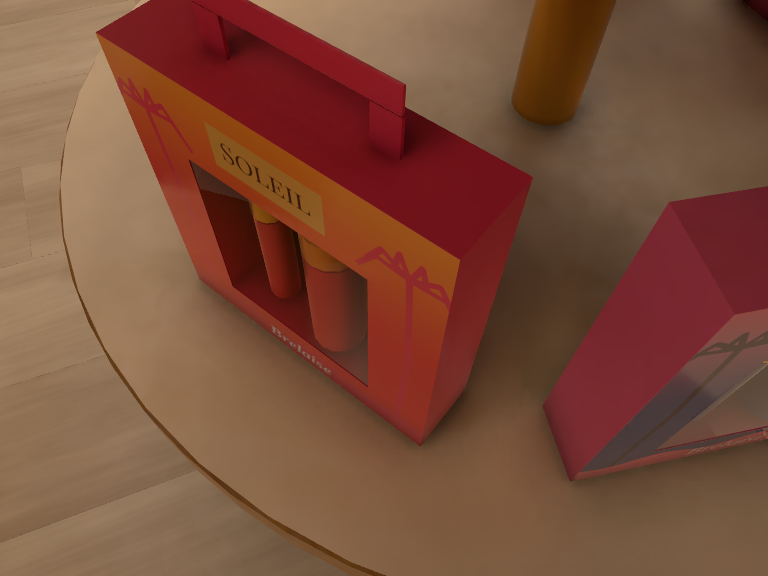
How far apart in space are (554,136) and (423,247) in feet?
1.179

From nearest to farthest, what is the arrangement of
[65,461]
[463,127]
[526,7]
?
[463,127]
[526,7]
[65,461]

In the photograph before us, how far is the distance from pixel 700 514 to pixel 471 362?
0.164 metres

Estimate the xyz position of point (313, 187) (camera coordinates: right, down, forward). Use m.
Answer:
(-0.028, -0.040, 0.251)

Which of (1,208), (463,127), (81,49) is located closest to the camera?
(463,127)

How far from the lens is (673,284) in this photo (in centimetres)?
24.1

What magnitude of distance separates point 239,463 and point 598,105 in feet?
1.416

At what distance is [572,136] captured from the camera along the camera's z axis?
0.542 metres

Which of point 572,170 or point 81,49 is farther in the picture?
point 81,49

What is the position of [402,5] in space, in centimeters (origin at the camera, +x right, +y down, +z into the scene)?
(1.9, -28.9, 63.8)

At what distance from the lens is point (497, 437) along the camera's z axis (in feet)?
1.301

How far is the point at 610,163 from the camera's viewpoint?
52.6 cm

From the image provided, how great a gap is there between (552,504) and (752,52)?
500mm

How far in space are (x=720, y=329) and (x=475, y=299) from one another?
0.323 feet

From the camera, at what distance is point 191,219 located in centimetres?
37.5

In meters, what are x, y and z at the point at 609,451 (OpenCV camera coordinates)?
(0.122, 0.088, 0.337)

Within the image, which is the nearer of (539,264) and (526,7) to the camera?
(539,264)

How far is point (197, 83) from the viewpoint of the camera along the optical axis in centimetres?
26.6

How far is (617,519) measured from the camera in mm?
371

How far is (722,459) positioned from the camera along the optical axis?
1.285ft

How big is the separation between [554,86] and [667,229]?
1.017ft

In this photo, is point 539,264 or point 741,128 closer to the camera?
point 539,264

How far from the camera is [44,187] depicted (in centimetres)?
114.9
